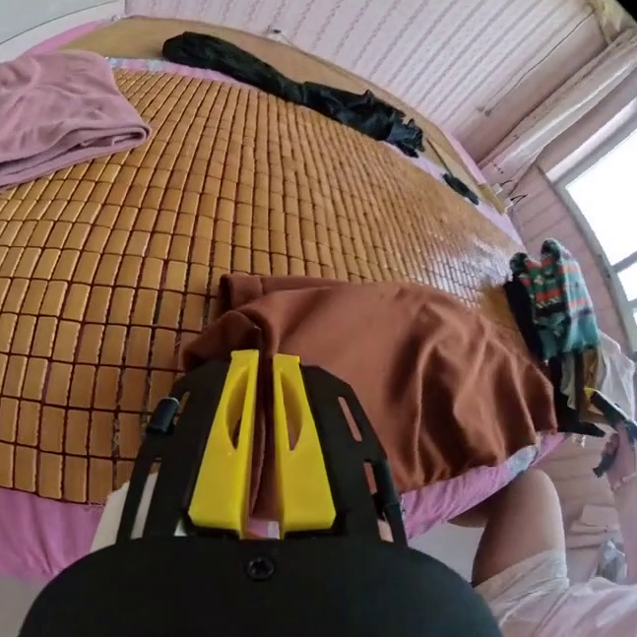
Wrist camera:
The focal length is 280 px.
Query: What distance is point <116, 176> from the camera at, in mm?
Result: 281 mm, roughly.
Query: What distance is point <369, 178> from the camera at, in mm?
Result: 604 mm, roughly.
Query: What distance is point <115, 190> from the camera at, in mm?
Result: 271 mm, roughly.
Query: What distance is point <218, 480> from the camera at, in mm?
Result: 60 mm, roughly.
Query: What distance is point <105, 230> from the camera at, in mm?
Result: 244 mm, roughly.
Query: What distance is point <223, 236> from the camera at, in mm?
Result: 321 mm, roughly.
